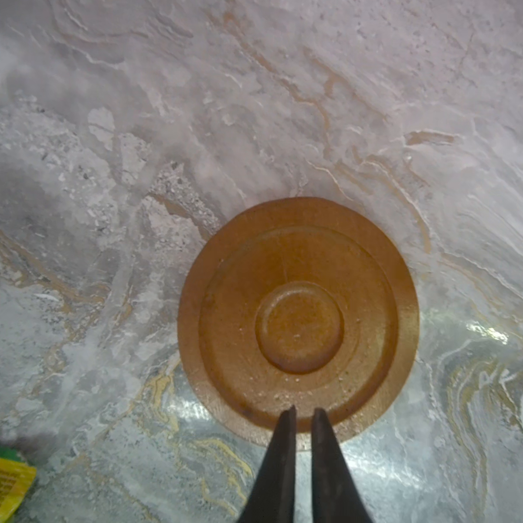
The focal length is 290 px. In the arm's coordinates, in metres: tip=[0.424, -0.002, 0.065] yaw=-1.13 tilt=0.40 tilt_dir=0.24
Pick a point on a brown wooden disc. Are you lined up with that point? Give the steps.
Brown wooden disc: pixel (297, 322)
Spot straight below the gripper: (297, 363)
Gap right in the image ≈ 0.000 m
Gap up in the image ≈ 0.019 m
Image right, in the arm's axes = (cos(yaw), sin(yaw)) = (cos(-1.13), sin(-1.13)) = (0.427, -0.904)
Image up, in the arm's axes = (-sin(yaw), cos(yaw)) = (0.904, 0.427)
Move = gap right × image right + gap up × image up = 0.000 × (0.427, -0.904) + 0.019 × (0.904, 0.427) = (0.017, 0.008) m
New position = tip + move = (0.424, -0.002) + (0.017, 0.008) = (0.441, 0.006) m
Distance to move = √(0.017² + 0.008²) = 0.019 m
Lined up (within 0.02 m)? 0.019 < 0.02, so yes
